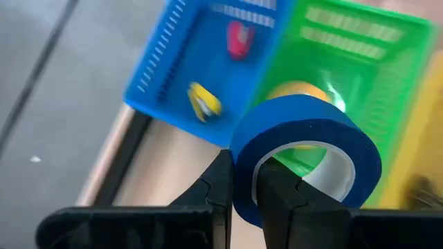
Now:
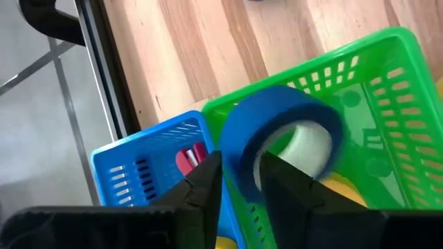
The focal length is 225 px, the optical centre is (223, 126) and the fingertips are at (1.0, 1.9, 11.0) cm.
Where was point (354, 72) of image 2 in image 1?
[383, 51]
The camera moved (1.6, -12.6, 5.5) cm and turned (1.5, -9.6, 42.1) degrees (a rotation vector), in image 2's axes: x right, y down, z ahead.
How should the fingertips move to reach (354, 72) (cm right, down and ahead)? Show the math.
Same point in image 1: (383, 51)
Lens distortion: small
Without the rotation = (383, 51) rotated by (-1.5, 9.6, -42.1) degrees = (336, -61)
Parallax in y = -61 - 72 = -133 px
Pixels from centre = -61 - 126 = -187 px
Depth = (focal length · move down - pixels from centre · move ahead) / parallax = (225 · (-12.6) - (-187) · 5.5) / (-133) = (-2835 - (-1028.5)) / (-133) = -1806.5 / (-133) = 13.6 cm
Right of the camera = (x - centre x) · depth / focal length = (354 - 223) · 13.6 / 225 = 7.9 cm
Down from the camera = (y - centre y) · depth / focal length = (72 - 126) · 13.6 / 225 = -3.3 cm
From the fingertips = (right, down, depth) - fingertips = (7.9, -3.3, 13.6) - (1.0, 1.9, 11.0) = (6.9, -5.2, 2.6) cm
Between the fingers? no
